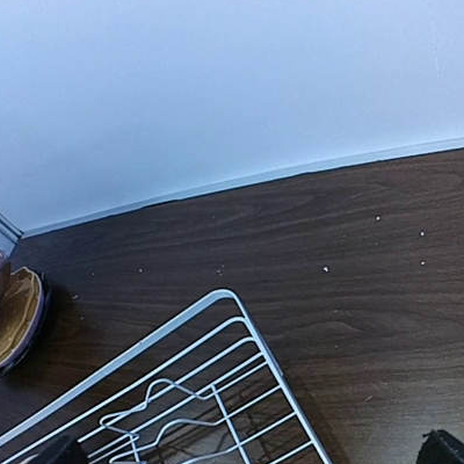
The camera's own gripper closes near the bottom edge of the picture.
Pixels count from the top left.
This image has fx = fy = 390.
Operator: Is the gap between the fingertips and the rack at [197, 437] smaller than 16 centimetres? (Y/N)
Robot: N
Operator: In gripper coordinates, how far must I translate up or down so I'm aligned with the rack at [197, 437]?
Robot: down by 23.3 centimetres
